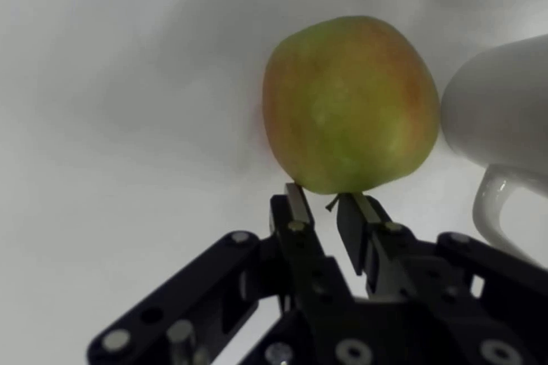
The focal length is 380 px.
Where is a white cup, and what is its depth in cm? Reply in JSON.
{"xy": [527, 94], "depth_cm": 14.8}
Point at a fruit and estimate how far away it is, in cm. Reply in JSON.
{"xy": [350, 101], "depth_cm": 13.8}
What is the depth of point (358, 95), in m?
0.137
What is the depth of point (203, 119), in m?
0.181
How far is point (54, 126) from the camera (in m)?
0.169
